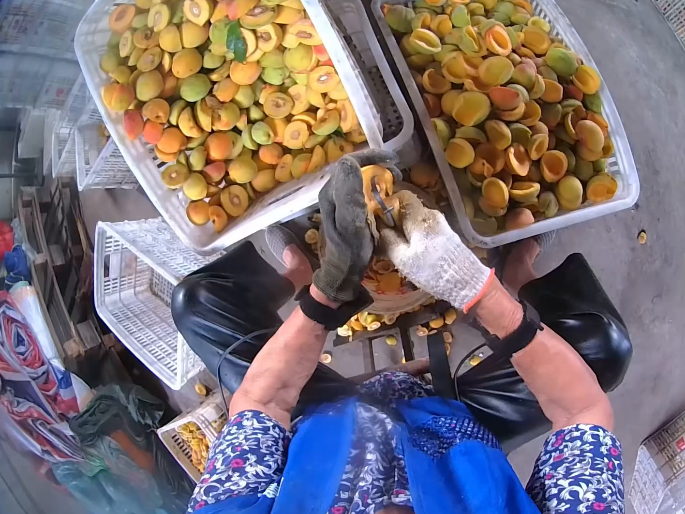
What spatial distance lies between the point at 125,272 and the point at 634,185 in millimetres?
1512

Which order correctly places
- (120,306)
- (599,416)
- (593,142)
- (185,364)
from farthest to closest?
1. (120,306)
2. (185,364)
3. (593,142)
4. (599,416)

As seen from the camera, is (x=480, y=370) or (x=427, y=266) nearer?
(x=427, y=266)

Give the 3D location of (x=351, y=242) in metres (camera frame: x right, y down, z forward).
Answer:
(0.008, -0.014, 0.276)

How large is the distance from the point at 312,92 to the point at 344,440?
1.509 feet

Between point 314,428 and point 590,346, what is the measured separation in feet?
1.099

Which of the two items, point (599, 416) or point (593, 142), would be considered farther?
point (593, 142)

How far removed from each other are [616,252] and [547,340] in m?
0.619

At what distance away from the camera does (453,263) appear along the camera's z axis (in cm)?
26.2

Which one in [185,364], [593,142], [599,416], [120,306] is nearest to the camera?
[599,416]

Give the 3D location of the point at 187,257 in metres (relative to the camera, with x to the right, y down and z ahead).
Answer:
(-0.455, -0.003, 0.789)

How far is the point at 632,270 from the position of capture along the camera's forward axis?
52.7 centimetres

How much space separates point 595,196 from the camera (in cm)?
39.3

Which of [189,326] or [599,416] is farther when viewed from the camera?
[189,326]

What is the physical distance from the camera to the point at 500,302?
9.97 inches

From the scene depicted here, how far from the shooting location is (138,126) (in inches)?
14.54

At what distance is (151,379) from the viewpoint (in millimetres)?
1200

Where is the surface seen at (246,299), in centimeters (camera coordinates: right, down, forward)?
(-15.4, 6.6, 45.4)

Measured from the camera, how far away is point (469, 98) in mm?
365

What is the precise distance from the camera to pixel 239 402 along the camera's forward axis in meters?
0.309

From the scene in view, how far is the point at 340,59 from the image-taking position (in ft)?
0.888

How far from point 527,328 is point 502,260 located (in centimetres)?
45.2

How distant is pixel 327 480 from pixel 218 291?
1.069 ft
